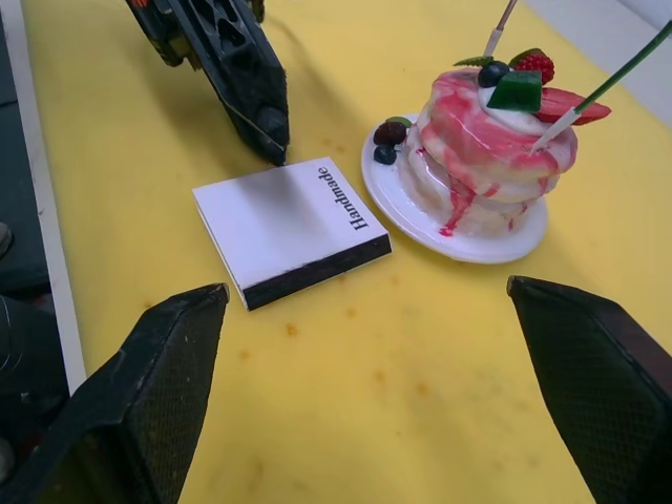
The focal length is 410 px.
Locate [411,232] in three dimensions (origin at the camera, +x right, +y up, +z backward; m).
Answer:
(0.040, 0.009, -0.224)

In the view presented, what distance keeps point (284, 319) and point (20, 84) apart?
203mm

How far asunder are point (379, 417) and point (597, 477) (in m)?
0.111

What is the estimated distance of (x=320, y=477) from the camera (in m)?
0.156

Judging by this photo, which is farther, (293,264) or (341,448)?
(293,264)

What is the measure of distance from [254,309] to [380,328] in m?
0.060

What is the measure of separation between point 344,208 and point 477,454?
13.4cm

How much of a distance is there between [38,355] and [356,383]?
1.272 feet

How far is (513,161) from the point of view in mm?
193

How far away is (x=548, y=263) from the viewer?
9.82 inches

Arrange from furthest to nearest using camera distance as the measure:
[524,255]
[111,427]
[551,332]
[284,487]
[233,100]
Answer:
[524,255]
[233,100]
[284,487]
[551,332]
[111,427]

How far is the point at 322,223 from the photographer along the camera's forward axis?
21.9 cm

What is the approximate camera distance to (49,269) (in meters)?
0.178

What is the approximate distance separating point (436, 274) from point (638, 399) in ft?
0.536

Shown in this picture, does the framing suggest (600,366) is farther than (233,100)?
No

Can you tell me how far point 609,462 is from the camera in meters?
0.068

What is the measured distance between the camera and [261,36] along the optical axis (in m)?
0.181

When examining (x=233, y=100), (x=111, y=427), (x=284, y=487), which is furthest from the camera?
(x=233, y=100)

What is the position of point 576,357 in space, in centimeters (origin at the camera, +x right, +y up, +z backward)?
(4.5, -2.0, -7.7)

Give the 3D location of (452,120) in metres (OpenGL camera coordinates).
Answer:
(0.057, 0.064, -0.202)

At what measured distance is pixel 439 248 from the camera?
8.74 inches

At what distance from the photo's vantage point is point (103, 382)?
6.1 centimetres

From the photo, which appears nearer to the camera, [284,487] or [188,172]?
[284,487]
